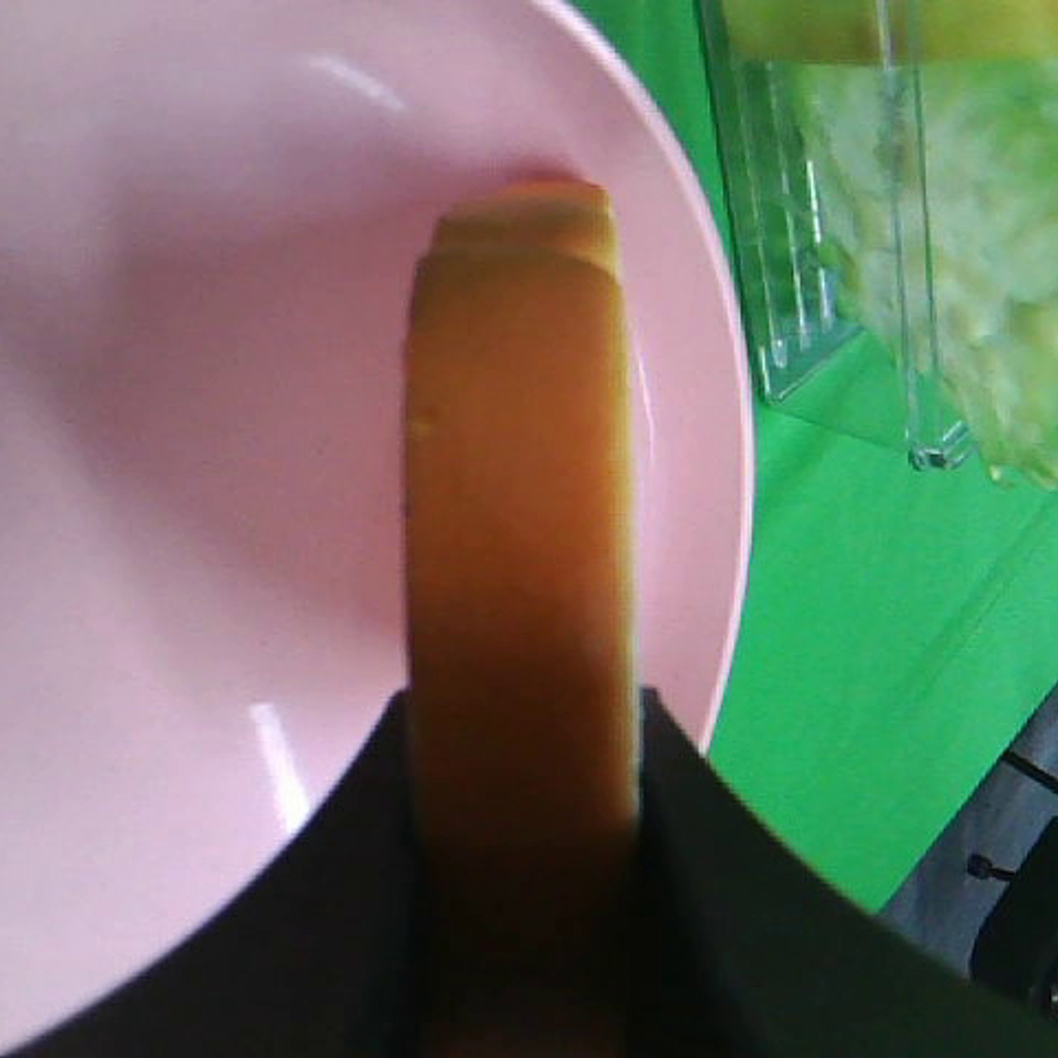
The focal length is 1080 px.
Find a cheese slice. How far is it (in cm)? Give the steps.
Pixel: (523, 688)
Edges: (409, 621), (631, 617)
Size in pixels = sqrt((631 - 409)^2 + (621 - 617)^2) = 222 px
Physical size: about 1.7 cm
Depth = focal length * physical size / size in pixels = 1080 * 1.7 / 222 = 8.3 cm
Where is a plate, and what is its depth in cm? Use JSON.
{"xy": [126, 230], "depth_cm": 14.8}
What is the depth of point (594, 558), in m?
0.084
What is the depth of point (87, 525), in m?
0.155
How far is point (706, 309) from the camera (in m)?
0.209
